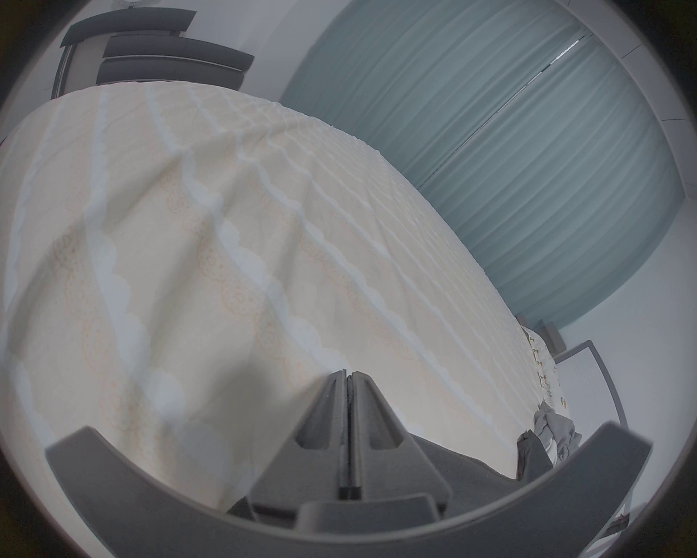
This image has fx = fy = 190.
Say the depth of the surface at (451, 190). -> 114.2 centimeters
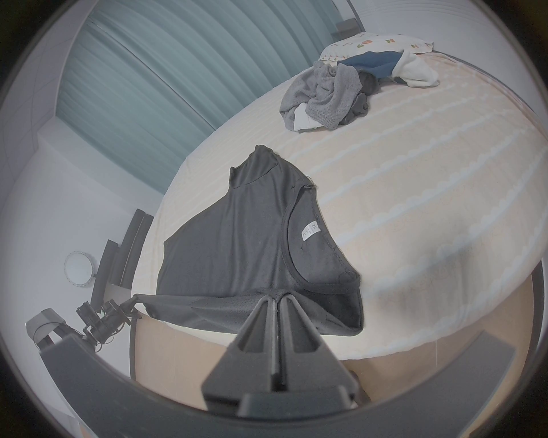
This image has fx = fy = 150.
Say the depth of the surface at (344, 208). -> 21.0 centimeters
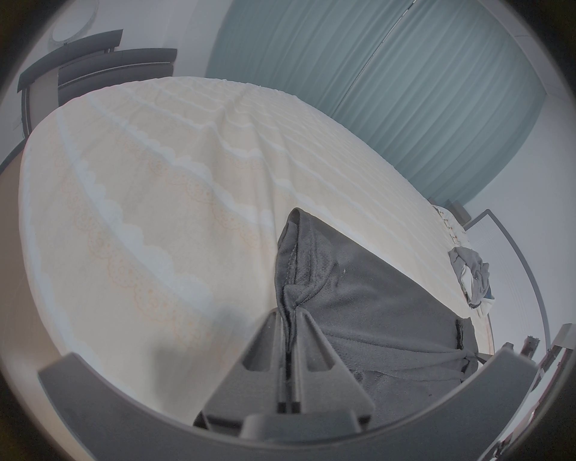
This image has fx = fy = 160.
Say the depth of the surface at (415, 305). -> 15.7 centimeters
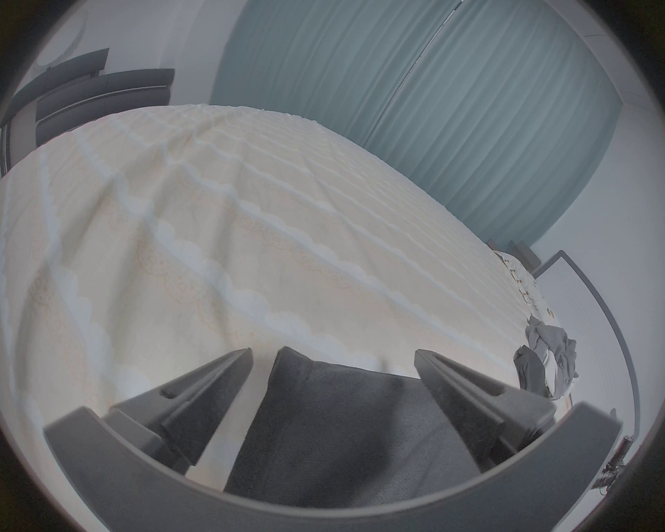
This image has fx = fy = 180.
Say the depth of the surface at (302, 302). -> 12.0 centimeters
